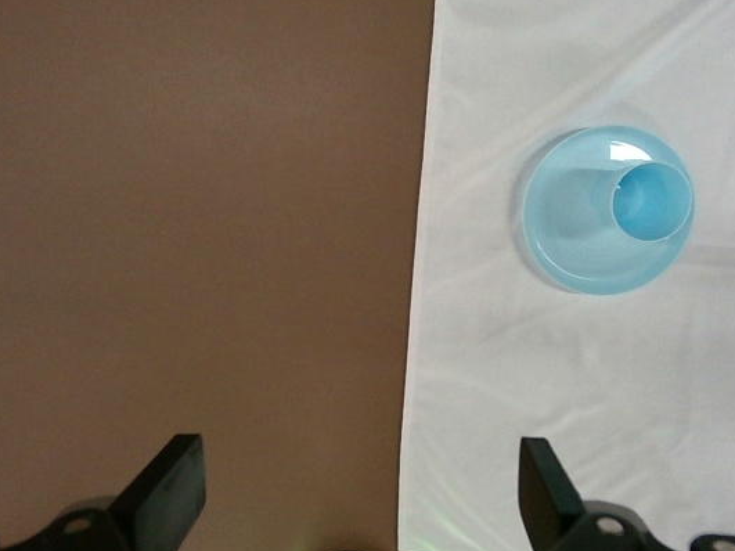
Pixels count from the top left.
Question: Check whether the distance from the camera to the blue plate near <558, 223> is below 80 centimetres.
Answer: yes

Question: What's the distance from my viewpoint to the blue cup near <652, 200>? [cm] Round it. Write numbers in words.
Answer: fifty-five centimetres

Question: How far does the camera sit from the surface at <411, 244>? [cm] Round it. Write numbers in words.
Answer: sixty-one centimetres

Question: Is the surface at <533, 233> nearer than 20 centimetres to the camera or not?
Answer: no

